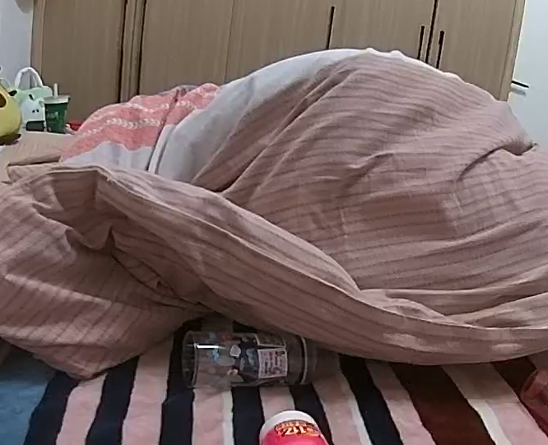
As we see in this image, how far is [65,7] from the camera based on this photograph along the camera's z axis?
75.20 inches

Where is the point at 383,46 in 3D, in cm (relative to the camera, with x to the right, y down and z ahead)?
(47.1, -78.9, 209.2)

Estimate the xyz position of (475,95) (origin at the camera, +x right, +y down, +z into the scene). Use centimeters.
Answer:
(31.0, -21.3, 73.6)

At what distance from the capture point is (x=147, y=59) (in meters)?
2.035

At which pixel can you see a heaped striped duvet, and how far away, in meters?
(386, 215), 0.611 meters

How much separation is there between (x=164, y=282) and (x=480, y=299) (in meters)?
0.377

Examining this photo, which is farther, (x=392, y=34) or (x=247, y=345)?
(x=392, y=34)

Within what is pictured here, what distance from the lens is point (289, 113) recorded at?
0.667 meters

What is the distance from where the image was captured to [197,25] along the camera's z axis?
2007mm

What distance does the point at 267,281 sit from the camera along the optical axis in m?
0.508

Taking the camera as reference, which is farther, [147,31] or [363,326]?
[147,31]

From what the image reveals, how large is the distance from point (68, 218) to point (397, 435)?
0.416 m

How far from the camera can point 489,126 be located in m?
0.691

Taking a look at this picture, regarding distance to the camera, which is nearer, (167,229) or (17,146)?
(167,229)

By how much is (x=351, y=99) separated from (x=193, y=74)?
62.16 inches

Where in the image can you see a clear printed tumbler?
(250, 359)

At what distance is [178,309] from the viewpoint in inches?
23.48

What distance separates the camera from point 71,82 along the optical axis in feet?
6.665

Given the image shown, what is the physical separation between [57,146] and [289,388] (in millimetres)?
836
